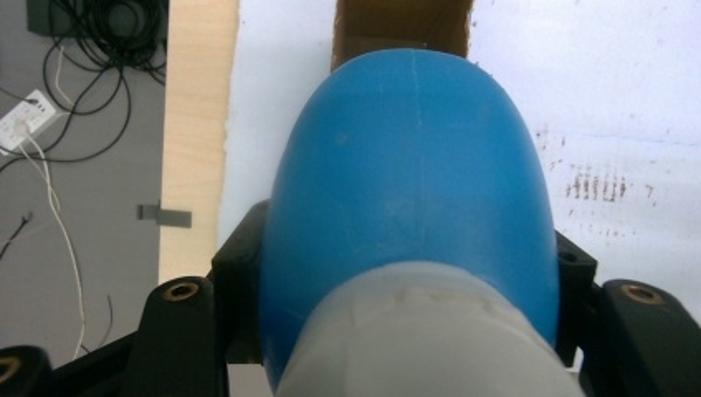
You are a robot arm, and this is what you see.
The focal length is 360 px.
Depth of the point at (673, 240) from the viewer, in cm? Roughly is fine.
42 centimeters
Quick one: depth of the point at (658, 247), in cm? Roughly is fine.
43 centimeters
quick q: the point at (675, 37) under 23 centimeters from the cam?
no
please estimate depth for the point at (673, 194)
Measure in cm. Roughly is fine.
42 centimeters
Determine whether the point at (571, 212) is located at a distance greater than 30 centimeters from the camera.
yes
